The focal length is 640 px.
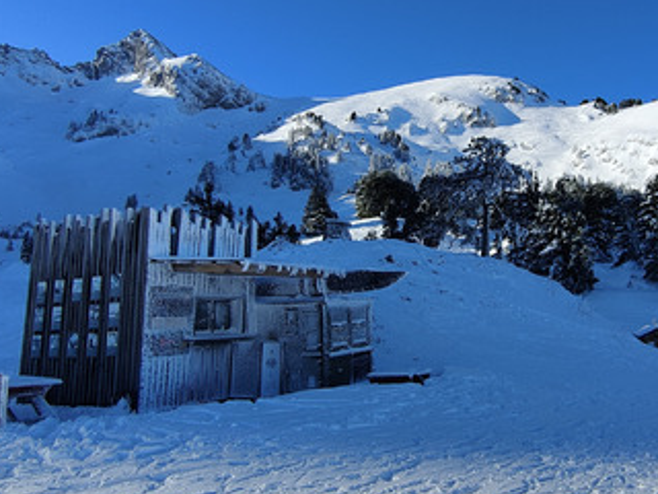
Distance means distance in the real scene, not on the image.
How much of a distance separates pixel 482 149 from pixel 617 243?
2369cm

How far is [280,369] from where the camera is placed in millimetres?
19767

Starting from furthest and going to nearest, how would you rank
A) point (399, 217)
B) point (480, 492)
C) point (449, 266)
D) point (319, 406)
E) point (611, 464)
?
point (399, 217)
point (449, 266)
point (319, 406)
point (611, 464)
point (480, 492)

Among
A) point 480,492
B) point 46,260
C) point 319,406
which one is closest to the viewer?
point 480,492

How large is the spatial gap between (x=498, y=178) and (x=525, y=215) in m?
8.59

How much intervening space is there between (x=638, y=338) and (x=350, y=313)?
19.9 meters

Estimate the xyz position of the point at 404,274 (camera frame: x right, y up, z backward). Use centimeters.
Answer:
(420, -142, -3391)

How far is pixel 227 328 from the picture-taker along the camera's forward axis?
60.3 feet

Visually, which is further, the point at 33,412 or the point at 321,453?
the point at 33,412

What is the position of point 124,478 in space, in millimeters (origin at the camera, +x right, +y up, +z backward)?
(-2507, -2945, -9202)

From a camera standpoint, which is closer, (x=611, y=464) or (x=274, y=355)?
(x=611, y=464)

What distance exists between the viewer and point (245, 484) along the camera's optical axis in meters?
8.61

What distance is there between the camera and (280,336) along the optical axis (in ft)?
65.5

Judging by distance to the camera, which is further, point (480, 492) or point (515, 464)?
point (515, 464)

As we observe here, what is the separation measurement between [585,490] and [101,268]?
12844mm

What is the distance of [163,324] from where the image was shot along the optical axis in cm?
1659

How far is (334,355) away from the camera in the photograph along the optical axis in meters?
20.7

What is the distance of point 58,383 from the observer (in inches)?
607

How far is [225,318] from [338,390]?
11.9 ft

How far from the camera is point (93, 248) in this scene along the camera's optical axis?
17.2m

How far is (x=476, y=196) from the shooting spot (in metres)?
48.4

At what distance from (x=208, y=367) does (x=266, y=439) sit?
20.7 feet

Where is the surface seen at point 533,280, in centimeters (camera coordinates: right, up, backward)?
(1257, -207, -3753)
